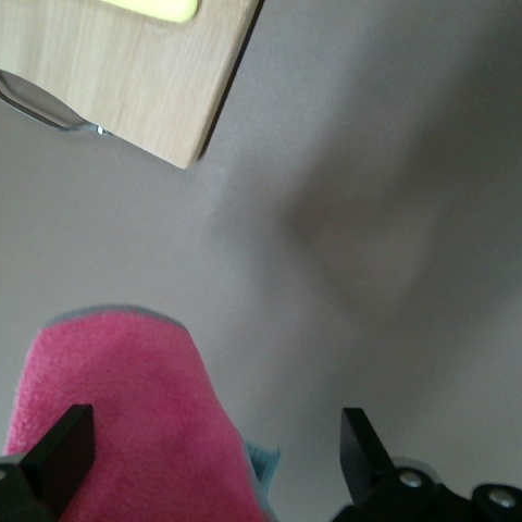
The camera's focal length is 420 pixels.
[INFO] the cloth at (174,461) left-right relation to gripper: Left
